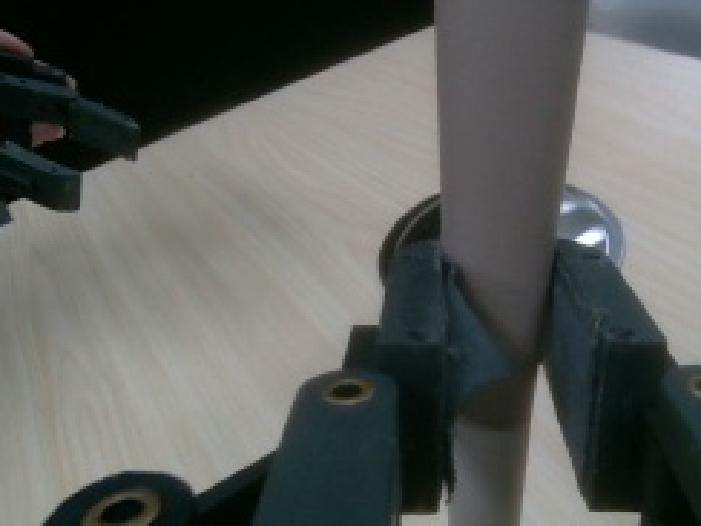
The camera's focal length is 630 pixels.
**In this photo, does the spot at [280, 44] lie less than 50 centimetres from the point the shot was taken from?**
No.

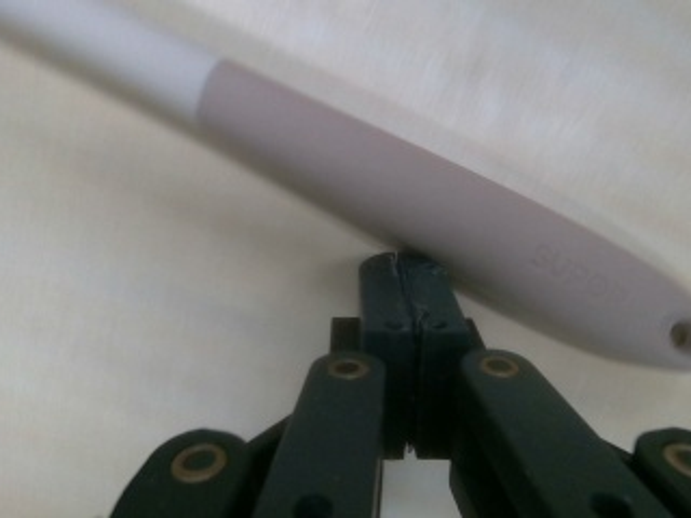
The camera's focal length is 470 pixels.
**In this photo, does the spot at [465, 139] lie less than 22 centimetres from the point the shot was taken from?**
Yes.

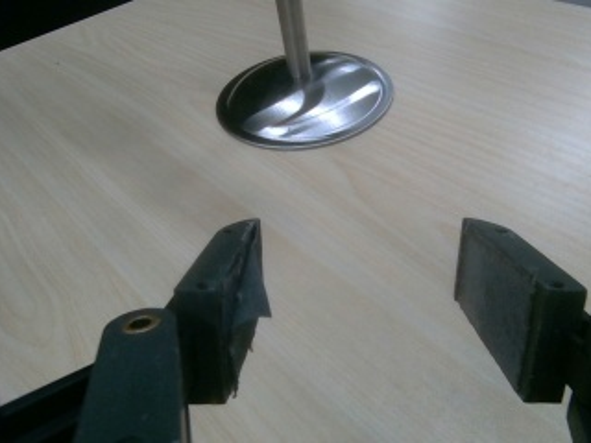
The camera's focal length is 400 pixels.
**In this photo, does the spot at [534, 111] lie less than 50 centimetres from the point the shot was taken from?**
Yes.

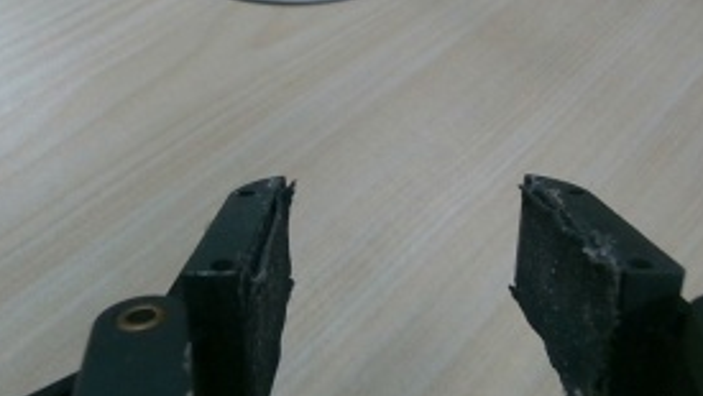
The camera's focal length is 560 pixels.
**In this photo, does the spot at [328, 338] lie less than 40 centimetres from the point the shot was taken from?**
Yes.

